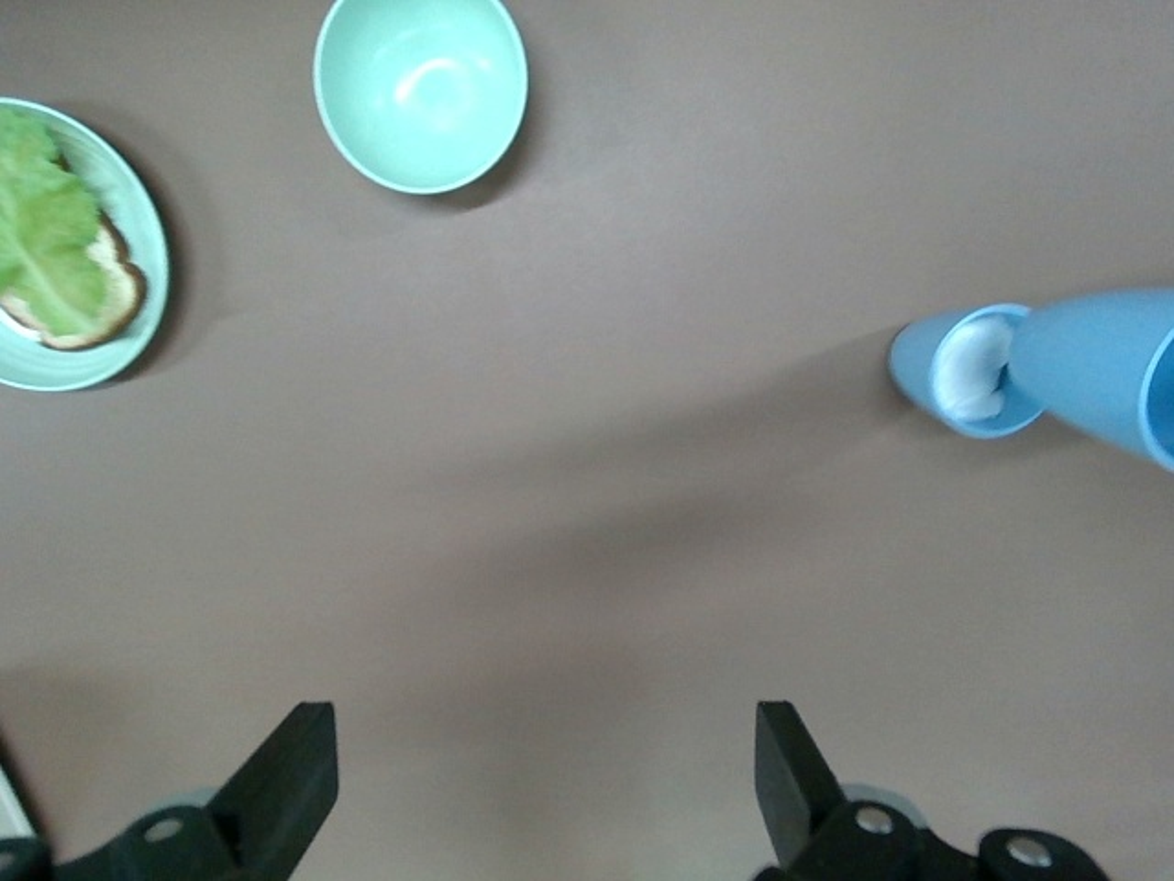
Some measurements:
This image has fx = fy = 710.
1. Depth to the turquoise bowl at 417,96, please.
~19.0 in.
